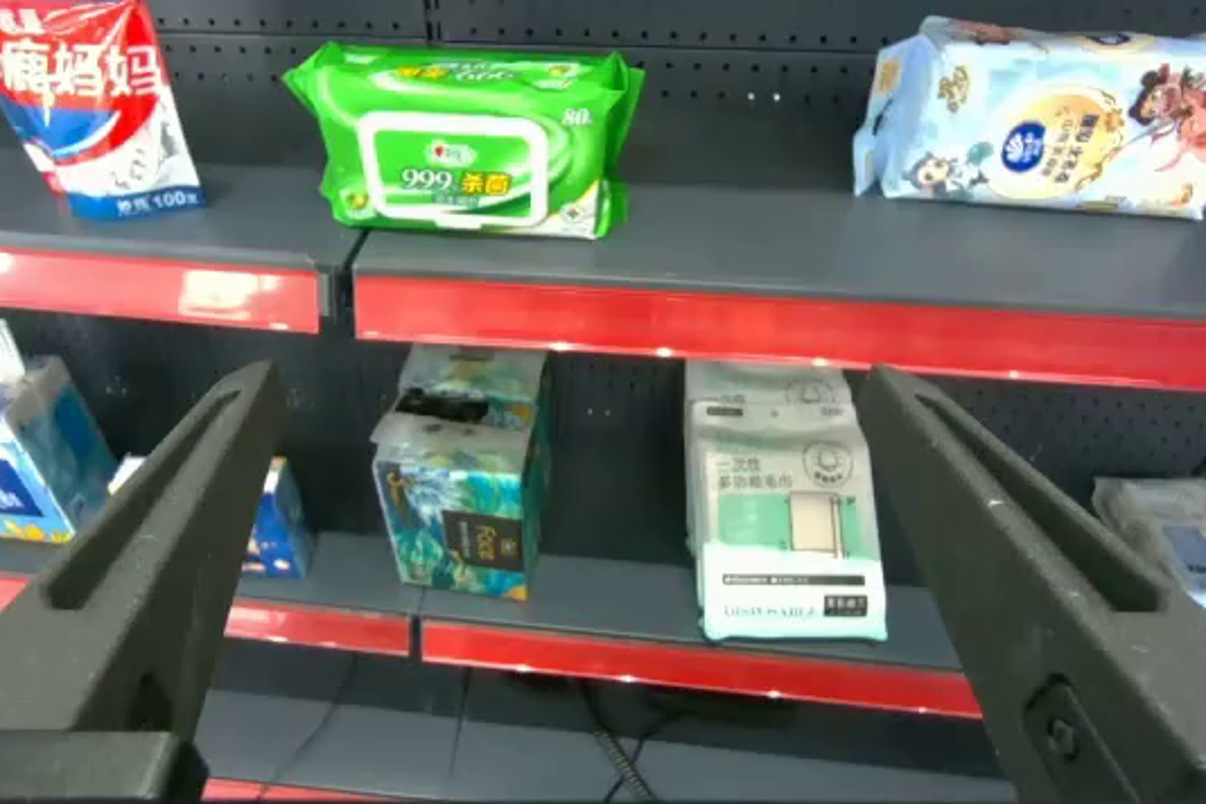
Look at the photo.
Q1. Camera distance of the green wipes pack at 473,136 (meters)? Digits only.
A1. 0.430

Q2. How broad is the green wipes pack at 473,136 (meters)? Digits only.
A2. 0.104

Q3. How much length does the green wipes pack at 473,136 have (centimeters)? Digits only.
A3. 18.0

